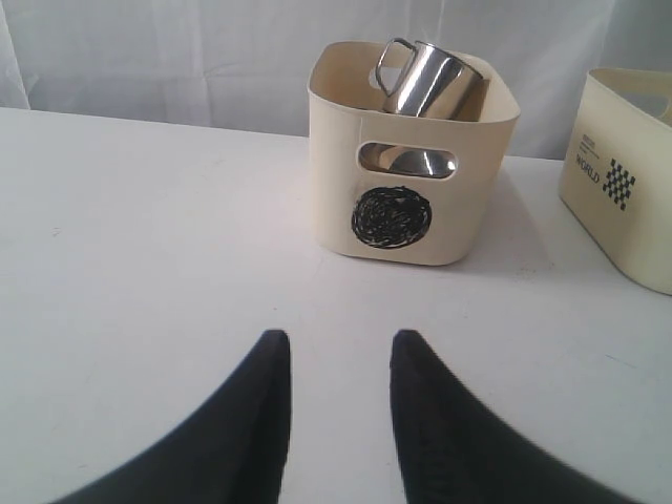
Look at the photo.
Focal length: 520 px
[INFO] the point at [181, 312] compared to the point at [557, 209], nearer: the point at [181, 312]
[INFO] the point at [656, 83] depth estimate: 23 in
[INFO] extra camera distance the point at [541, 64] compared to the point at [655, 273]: 10 in
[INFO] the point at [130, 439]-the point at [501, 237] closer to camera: the point at [130, 439]
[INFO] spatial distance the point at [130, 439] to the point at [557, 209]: 20 in
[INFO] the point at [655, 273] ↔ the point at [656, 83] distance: 10 in
